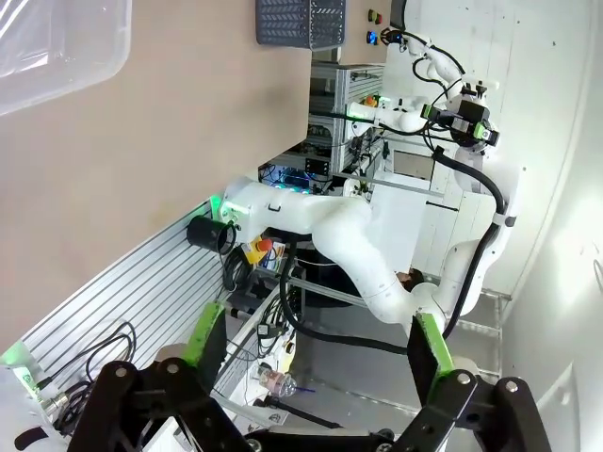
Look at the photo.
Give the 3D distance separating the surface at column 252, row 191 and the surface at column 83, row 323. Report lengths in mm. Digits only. 542
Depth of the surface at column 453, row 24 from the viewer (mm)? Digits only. 2366
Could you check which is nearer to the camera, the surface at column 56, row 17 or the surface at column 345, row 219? surface at column 56, row 17
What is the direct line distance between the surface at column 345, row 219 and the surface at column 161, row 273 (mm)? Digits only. 469
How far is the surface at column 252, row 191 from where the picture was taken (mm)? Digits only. 910
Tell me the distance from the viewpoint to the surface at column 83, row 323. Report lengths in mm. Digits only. 573
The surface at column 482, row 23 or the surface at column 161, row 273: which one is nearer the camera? surface at column 161, row 273
